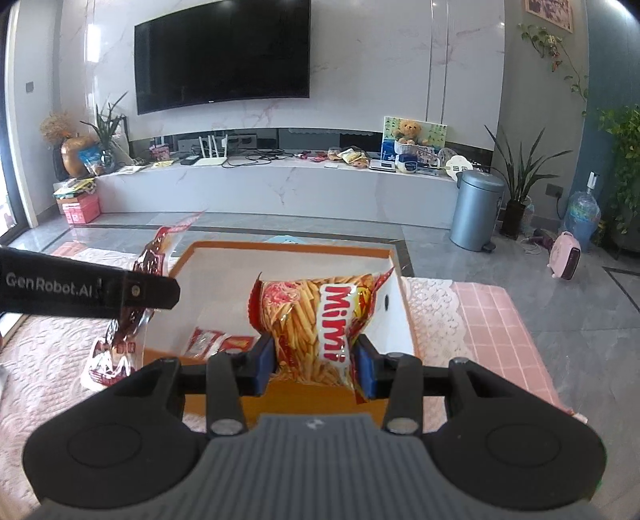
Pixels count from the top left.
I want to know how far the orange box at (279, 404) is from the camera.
About 27 cm.
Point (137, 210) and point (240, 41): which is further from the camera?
Point (137, 210).
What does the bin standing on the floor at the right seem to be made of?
It seems to be made of metal, with a dark lid.
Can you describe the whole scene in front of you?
You are in a living room with a grey tiled floor, a large TV on a marble-look wall and a long low ledge cluttered with small items. In front of you, a snack bag is between your gripper's jaws, with an open white and orange box behind it on a pink and white cloth. There are potted plants, a bin and a small pink bag further back.
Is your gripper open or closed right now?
It is partly open, with its jaws apart on either side of a snack bag.
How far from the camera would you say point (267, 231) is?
About 160 cm.
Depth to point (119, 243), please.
About 151 cm.
